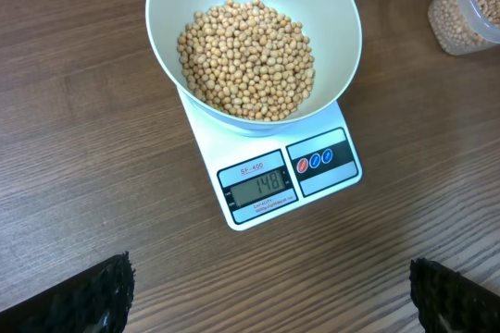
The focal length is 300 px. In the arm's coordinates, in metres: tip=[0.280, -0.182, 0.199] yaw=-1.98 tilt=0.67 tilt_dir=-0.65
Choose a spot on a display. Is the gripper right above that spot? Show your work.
Display: at (267, 184)
Where the gripper would land: (239, 241)
Error right in the image ≈ 0.025 m
Error up in the image ≈ 0.056 m
Image right, in the arm's axes = (cos(yaw), sin(yaw)) = (cos(-1.98), sin(-1.98)) = (-0.398, -0.917)
Image up, in the arm's axes = (-sin(yaw), cos(yaw)) = (0.917, -0.398)
Move = error right × image right + error up × image up = 0.025 × (-0.398, -0.917) + 0.056 × (0.917, -0.398) = (0.041, -0.045) m
Target = tip + move = (0.280, -0.182) + (0.041, -0.045) = (0.321, -0.227) m
Length of the move = √(0.041² + (-0.045)²) = 0.061 m
Lined up (within 0.02 m)? 0.061 ≥ 0.02, so no
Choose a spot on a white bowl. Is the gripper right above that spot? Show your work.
White bowl: at (327, 17)
Where the gripper would land: (239, 241)
Error right in the image ≈ 0.070 m
Error up in the image ≈ 0.207 m
Image right, in the arm's axes = (cos(yaw), sin(yaw)) = (cos(-1.98), sin(-1.98)) = (-0.398, -0.917)
Image up, in the arm's axes = (-sin(yaw), cos(yaw)) = (0.917, -0.398)
Move = error right × image right + error up × image up = 0.070 × (-0.398, -0.917) + 0.207 × (0.917, -0.398) = (0.162, -0.147) m
Target = tip + move = (0.280, -0.182) + (0.162, -0.147) = (0.442, -0.329) m
Length of the move = √(0.162² + (-0.147)²) = 0.219 m
Lined up (within 0.02 m)? 0.219 ≥ 0.02, so no
